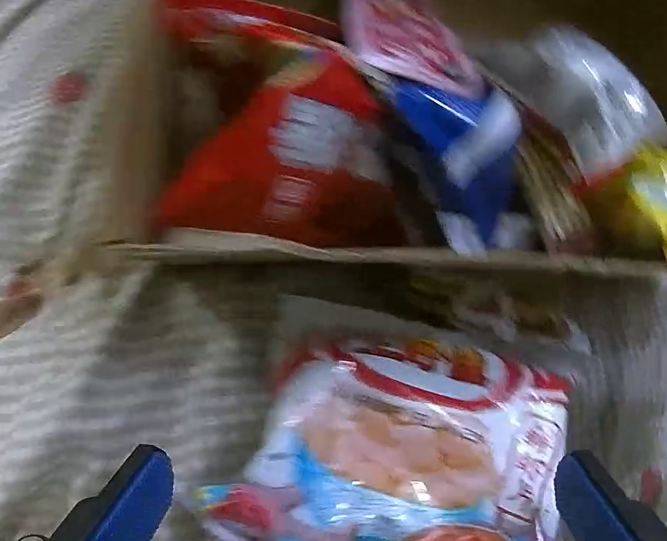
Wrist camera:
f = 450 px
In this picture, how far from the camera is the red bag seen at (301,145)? 12.9 cm
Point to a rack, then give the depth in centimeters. rack not visible
